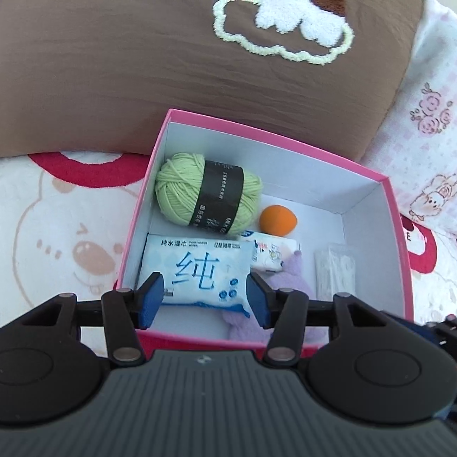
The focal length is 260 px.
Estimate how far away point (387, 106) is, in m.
0.268
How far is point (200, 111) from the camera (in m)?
0.273
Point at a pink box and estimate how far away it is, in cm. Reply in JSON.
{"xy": [341, 202], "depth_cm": 33.8}
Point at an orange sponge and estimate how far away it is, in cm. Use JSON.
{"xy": [277, 221], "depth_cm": 30.2}
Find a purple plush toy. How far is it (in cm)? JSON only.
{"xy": [245, 329], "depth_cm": 24.3}
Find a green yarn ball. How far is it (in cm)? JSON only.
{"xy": [179, 178], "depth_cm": 25.5}
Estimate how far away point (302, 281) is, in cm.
26.5
